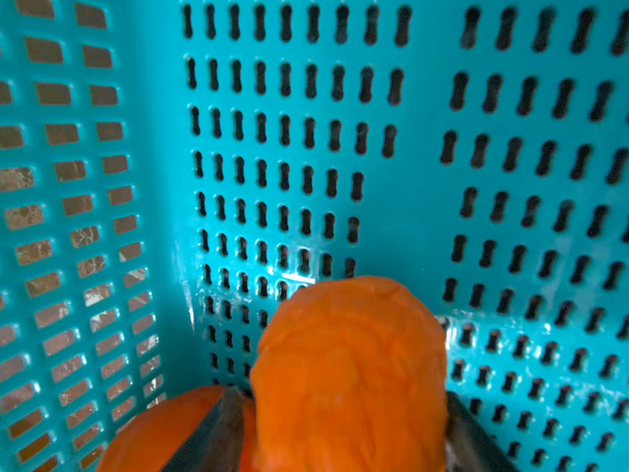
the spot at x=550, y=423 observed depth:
11 cm
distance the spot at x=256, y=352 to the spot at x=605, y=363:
13 cm
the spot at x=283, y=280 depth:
13 cm
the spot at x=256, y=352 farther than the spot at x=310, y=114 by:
4 cm
